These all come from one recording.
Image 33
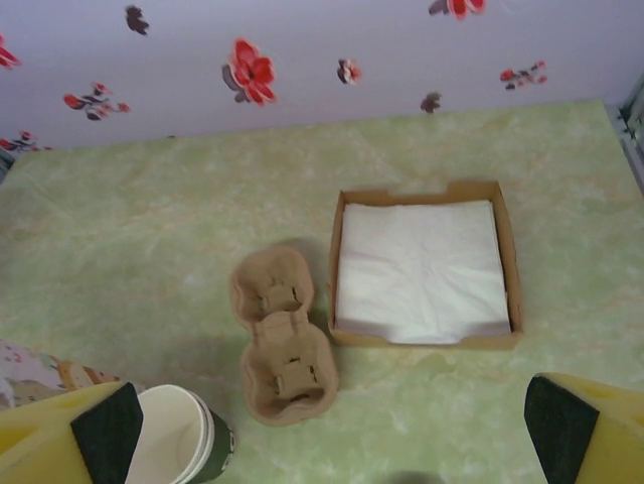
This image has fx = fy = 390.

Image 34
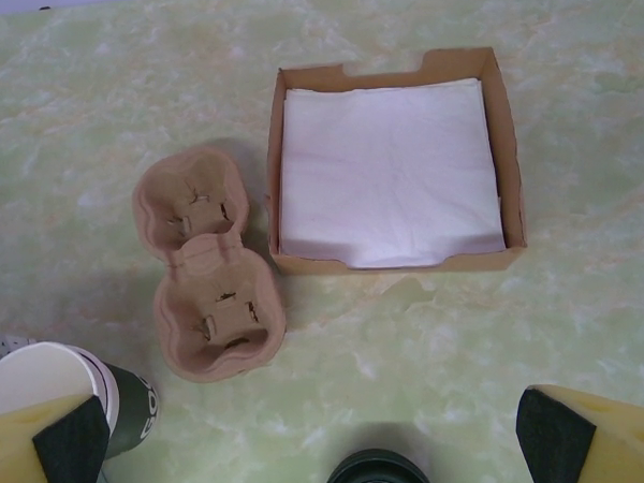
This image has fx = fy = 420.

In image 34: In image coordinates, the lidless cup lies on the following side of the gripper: left.
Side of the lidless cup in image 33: left.
